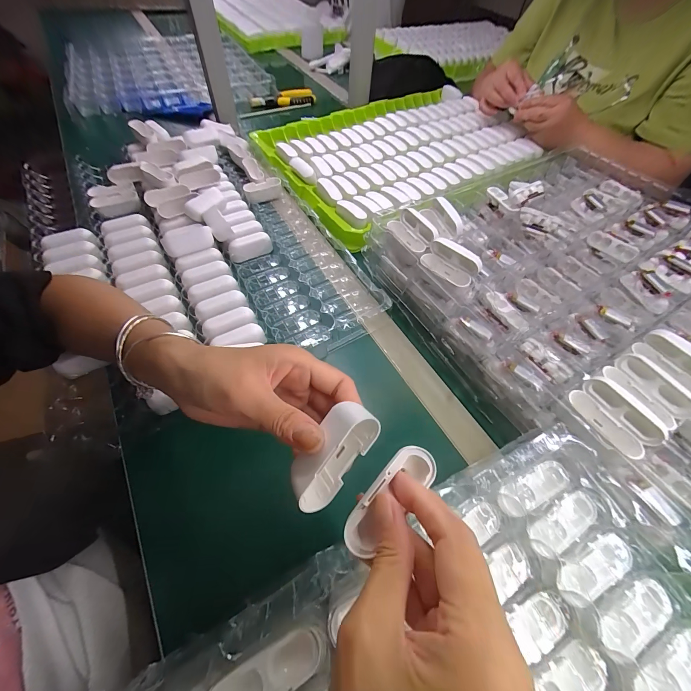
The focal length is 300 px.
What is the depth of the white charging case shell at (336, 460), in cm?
17.6
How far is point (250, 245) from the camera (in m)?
0.434
